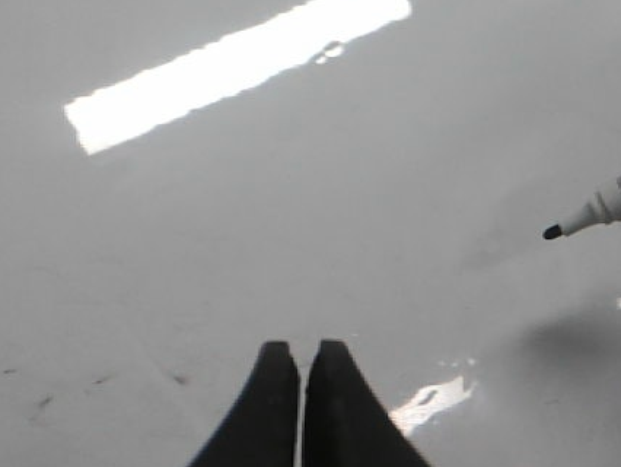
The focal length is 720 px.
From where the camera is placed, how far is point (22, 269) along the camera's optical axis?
290 mm

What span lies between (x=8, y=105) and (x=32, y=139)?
0.019m

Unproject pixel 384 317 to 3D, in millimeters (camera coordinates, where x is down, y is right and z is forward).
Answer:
(35, 31, 309)

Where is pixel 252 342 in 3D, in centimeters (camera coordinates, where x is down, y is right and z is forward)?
(4.4, -2.3, 29.6)

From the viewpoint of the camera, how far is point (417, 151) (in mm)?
335

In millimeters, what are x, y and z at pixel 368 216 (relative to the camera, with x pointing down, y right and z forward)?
(-8, 26, 321)

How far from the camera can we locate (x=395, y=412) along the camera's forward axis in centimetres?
29.8

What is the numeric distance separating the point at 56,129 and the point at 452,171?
0.179 m

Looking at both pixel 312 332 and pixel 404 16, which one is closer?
pixel 312 332

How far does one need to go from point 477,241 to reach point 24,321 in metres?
0.195

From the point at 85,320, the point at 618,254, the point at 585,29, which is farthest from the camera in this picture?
the point at 585,29

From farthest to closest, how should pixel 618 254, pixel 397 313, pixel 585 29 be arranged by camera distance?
1. pixel 585 29
2. pixel 618 254
3. pixel 397 313

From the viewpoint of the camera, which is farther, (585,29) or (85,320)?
(585,29)

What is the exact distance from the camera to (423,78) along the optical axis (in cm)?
34.8

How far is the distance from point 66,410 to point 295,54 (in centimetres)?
18.6

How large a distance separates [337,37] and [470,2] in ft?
0.247

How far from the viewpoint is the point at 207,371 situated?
11.40 inches

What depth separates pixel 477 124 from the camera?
345mm

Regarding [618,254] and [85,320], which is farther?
[618,254]

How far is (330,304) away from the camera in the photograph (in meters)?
0.306

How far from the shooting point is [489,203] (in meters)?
0.333

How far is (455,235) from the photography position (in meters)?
0.326
